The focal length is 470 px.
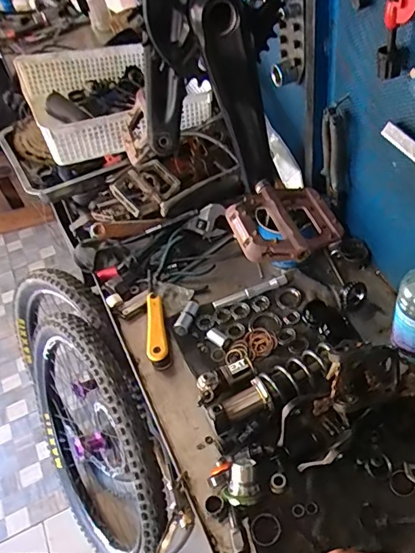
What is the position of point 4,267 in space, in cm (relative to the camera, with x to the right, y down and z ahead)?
(-93.8, -2.6, 237.1)

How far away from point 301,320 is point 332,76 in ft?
1.184

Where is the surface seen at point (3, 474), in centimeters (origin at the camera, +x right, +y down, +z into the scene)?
(-64.3, 64.0, 154.0)

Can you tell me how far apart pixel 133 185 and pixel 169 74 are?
435 millimetres

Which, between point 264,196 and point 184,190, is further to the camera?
point 184,190

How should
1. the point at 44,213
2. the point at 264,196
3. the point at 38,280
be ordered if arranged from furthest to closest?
the point at 44,213 > the point at 38,280 > the point at 264,196

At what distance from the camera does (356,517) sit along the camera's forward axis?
1.667 feet

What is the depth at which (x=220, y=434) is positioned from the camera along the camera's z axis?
1.938 ft

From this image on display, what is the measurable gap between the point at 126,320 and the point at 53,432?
84.8 centimetres

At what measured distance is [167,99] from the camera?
479mm

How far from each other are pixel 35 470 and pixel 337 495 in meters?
1.273

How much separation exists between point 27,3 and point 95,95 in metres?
1.088

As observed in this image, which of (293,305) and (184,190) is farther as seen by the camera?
(184,190)

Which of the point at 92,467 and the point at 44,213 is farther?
the point at 44,213

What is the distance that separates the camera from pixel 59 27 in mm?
1654

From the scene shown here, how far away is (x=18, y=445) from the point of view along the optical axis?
161.1cm

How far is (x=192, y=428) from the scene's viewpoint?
2.076ft

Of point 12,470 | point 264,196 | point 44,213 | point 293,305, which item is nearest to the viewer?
point 264,196

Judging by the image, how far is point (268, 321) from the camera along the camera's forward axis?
2.391ft

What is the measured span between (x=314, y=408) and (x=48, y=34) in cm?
155.7

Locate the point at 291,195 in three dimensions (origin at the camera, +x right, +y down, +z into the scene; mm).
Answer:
(97, -89, 528)

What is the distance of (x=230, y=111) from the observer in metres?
0.459

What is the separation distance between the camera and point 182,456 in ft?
2.019
